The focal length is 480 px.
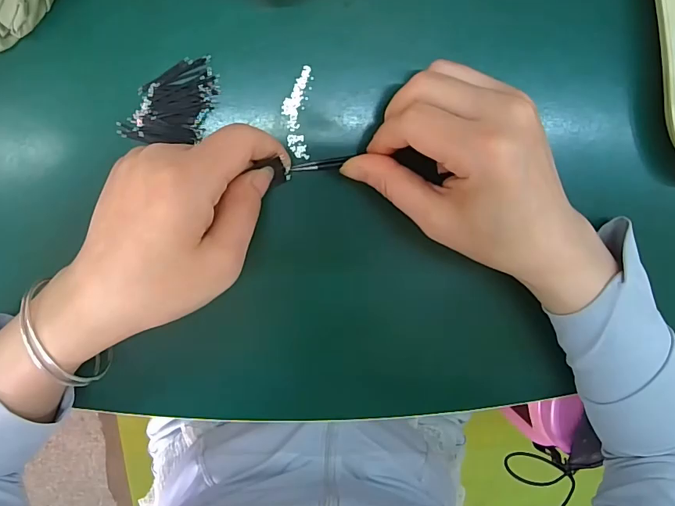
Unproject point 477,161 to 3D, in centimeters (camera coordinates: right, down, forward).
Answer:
(5.7, -3.5, 18.6)

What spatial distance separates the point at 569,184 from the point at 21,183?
33.2cm

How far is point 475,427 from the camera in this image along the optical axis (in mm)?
1097

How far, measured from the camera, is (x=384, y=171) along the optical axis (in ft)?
0.755

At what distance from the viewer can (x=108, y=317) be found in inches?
7.41

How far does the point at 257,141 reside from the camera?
8.40 inches

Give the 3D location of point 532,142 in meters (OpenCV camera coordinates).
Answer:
(0.086, -0.045, 0.193)

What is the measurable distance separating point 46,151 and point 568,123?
1.023ft

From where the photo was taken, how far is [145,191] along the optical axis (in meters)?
0.184

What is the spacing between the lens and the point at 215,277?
7.94 inches

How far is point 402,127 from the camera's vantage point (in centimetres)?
20.7

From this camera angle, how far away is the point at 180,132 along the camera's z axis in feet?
0.780

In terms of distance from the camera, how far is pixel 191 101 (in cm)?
23.3

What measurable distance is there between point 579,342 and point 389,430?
0.716 ft

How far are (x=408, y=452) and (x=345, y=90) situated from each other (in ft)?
1.014

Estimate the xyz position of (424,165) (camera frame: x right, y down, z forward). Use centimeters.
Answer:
(4.3, -4.1, 23.0)
